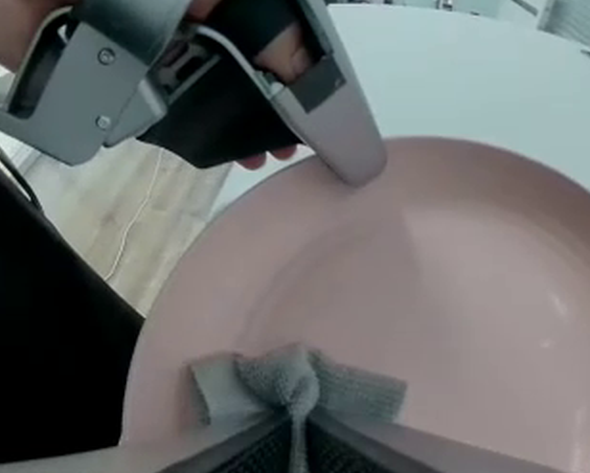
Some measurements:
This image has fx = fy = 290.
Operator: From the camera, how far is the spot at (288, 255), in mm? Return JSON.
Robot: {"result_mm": 147}
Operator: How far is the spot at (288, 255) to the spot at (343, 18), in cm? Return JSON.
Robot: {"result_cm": 47.0}
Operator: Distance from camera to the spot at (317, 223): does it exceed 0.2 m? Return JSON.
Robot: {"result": false}
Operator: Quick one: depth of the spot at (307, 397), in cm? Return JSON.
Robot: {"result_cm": 10.3}
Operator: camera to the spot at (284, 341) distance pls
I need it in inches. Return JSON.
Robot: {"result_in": 5.1}
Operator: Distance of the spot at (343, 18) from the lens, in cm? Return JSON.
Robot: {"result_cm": 42.2}
